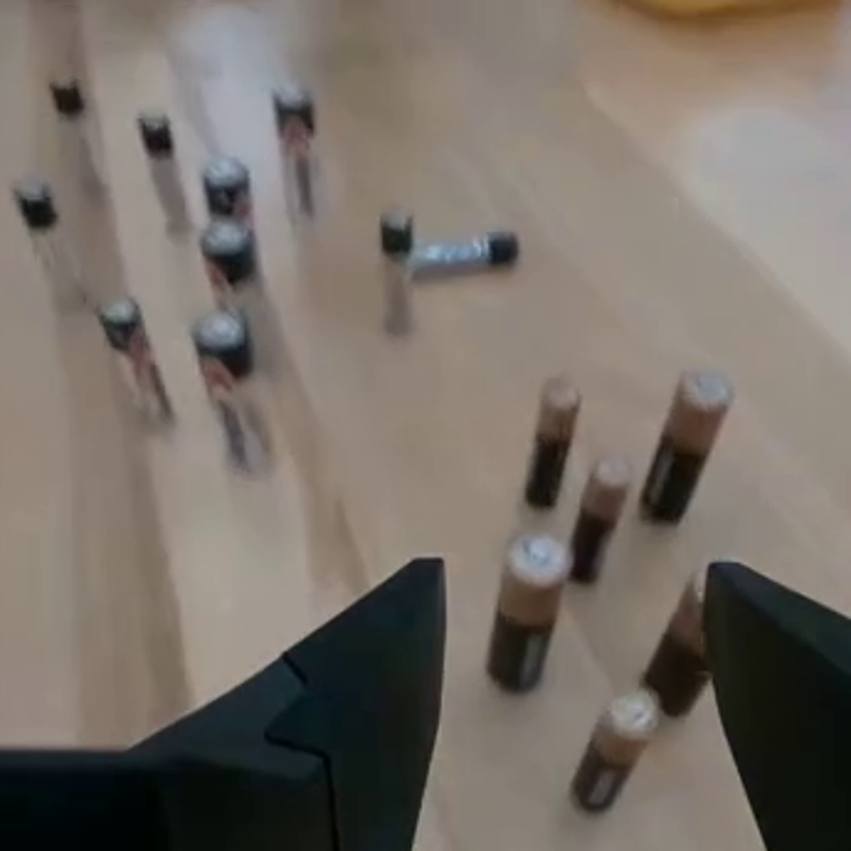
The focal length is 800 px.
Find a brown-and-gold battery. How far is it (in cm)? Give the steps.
Pixel: (536, 568)
Opposite edges: (497, 605), (556, 620)
Span in pixels = √((556 − 497)² + (620 − 605)²) = 61 px
Real span ≈ 1.3 cm
Distance = focal length × real span / span in pixels = 800 × 1.3 / 61 = 17.0 cm
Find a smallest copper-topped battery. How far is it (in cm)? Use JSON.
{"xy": [608, 484], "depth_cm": 18.6}
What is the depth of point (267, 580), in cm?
20.8
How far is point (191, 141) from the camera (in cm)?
35.1
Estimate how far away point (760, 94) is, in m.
0.43
